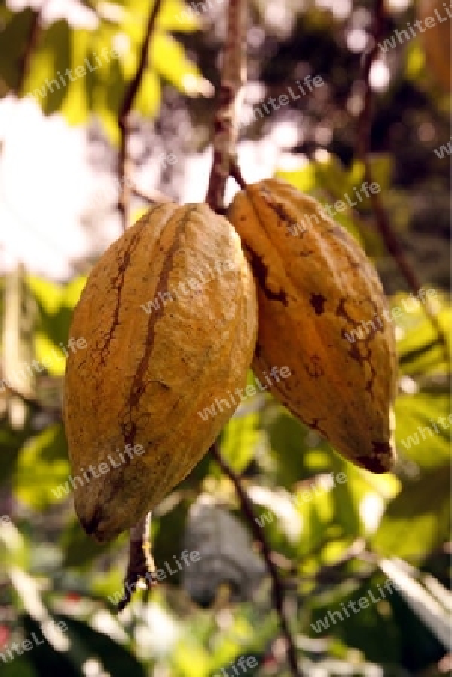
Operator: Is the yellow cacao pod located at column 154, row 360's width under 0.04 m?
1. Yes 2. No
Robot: 2. No
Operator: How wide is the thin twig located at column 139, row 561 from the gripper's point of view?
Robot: 0.014 m
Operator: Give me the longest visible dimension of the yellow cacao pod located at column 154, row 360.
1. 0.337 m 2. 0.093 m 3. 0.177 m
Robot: 3. 0.177 m
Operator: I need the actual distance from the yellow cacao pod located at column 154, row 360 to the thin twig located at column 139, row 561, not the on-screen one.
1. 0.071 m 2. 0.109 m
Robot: 2. 0.109 m
